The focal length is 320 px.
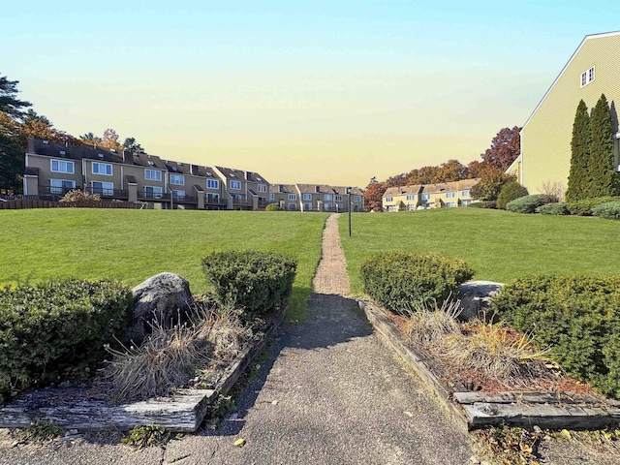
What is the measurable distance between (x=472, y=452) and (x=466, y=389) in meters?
0.65

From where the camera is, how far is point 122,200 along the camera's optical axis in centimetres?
3900

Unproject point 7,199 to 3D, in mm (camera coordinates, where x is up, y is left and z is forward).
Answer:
(3064, 27752, 29406)

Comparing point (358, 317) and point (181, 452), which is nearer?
point (181, 452)

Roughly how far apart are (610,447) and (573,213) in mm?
21972

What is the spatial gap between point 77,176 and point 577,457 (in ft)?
148

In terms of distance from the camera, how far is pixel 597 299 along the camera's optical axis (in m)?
3.34

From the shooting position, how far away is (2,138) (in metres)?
35.8

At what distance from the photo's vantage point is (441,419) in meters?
2.95

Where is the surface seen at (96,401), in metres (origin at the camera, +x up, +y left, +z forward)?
(-1.54, 1.94, 2.91)

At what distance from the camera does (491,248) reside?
10.8m

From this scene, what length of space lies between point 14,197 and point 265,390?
39359mm

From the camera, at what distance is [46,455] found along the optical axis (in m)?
2.50

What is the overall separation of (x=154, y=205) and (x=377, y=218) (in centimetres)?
3223

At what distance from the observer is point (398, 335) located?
176 inches

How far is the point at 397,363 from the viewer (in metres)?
4.01

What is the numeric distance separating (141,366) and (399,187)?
252 ft

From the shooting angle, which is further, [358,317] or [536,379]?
[358,317]

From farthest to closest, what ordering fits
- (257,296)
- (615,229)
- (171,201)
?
(171,201)
(615,229)
(257,296)

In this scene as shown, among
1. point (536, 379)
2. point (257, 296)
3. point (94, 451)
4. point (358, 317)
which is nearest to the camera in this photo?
point (94, 451)

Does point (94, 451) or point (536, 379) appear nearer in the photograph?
point (94, 451)

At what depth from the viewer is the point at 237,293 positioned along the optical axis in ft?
15.0

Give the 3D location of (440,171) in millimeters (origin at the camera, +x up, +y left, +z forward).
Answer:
(14168, -30489, 75062)
